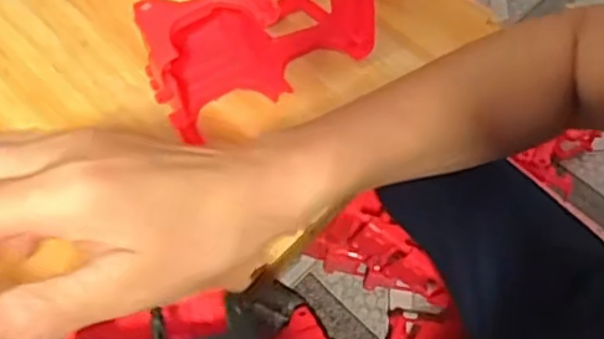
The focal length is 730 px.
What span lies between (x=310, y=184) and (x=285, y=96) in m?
0.219

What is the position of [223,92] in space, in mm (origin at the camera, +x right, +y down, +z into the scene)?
(-53, -54, 511)

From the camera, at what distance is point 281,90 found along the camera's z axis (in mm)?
509

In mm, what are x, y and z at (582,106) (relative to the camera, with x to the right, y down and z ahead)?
(156, -35, 394)

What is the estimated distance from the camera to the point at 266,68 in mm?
518

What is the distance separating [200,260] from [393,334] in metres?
0.710

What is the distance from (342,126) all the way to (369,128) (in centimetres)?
1.2

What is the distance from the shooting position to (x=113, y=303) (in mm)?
261

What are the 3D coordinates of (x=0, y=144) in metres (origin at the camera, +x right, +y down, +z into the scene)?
(-0.110, -0.010, 0.283)

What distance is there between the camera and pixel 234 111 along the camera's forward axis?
1.669ft

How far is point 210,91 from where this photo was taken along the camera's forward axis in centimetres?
50.9

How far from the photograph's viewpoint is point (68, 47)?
1.736ft

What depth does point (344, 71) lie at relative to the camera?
52.7 centimetres

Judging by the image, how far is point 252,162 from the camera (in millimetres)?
296

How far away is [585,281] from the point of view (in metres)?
0.573
